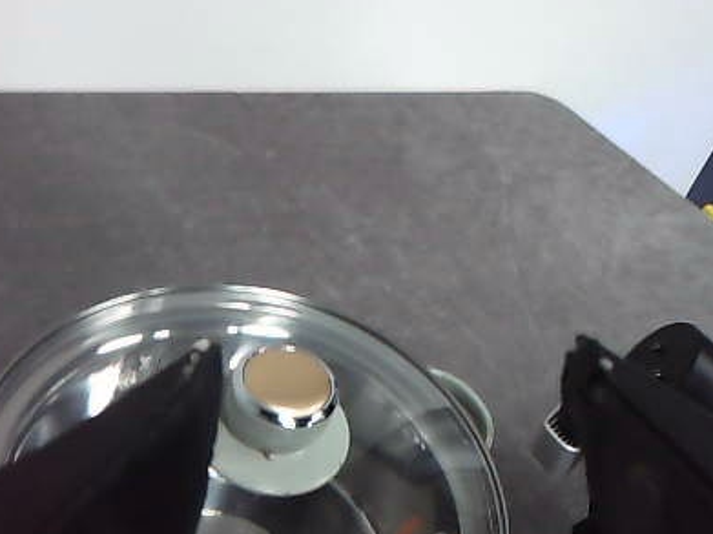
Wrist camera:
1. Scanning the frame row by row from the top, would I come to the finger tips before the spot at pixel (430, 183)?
no
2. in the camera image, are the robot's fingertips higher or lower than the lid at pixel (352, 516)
higher
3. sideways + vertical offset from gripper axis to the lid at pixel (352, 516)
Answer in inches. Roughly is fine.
left 1 in, then down 10 in
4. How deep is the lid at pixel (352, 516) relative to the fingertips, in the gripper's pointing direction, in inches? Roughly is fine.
~10 in
